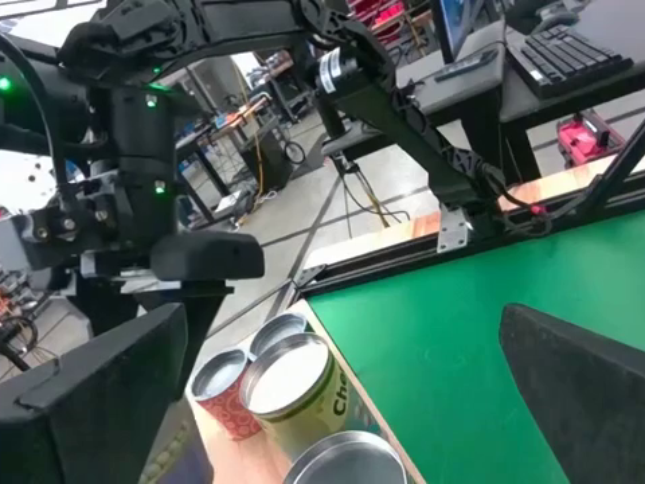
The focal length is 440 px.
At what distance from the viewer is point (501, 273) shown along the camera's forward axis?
64.0cm

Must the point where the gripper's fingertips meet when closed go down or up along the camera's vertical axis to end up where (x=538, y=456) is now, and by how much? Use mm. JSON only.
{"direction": "down", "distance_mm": 180}

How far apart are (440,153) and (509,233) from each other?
0.199 m

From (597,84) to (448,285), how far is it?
545 millimetres

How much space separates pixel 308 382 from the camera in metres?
0.262

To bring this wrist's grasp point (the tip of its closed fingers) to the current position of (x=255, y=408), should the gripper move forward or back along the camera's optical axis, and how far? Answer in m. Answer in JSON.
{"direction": "forward", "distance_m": 0.158}

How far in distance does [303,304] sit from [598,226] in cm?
43.0

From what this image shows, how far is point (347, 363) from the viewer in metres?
0.599

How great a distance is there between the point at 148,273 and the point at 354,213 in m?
3.052

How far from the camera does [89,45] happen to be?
25.8 centimetres

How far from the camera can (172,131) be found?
304mm

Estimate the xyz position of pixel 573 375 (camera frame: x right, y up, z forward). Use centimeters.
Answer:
(4.7, -2.5, 8.3)

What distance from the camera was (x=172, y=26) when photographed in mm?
295

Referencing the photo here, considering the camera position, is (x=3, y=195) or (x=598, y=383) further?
(x=3, y=195)

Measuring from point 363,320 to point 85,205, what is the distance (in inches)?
20.78

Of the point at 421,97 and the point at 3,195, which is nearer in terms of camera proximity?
the point at 421,97

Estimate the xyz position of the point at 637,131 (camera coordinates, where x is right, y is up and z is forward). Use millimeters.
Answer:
(408, 144, 576)

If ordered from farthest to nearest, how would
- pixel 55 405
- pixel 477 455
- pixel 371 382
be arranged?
pixel 371 382
pixel 477 455
pixel 55 405

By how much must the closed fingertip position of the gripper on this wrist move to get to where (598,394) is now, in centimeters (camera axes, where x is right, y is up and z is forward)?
(4.3, -0.7, -3.2)

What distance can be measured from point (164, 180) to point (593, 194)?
589 millimetres

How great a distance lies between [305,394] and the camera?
257 millimetres

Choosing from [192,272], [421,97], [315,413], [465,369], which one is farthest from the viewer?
[421,97]

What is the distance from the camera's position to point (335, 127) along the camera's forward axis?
45.73 inches

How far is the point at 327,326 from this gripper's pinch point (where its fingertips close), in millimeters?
648

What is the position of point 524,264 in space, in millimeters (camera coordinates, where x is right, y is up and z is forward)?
(289, -32, 633)

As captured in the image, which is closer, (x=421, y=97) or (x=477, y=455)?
(x=477, y=455)

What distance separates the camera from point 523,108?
0.936 meters
